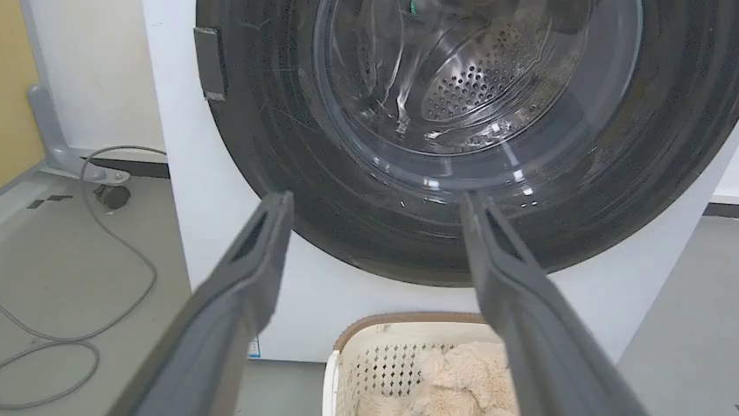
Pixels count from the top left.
Q: Estimate depth: point (455,100). A rough figure will do.
A: approximately 19 inches
Q: Which is nearer to the camera, would you say: point (210,258) or point (16,27)?
A: point (210,258)
Q: Which has the larger distance to the camera, point (409,165) or point (105,367)?
A: point (105,367)
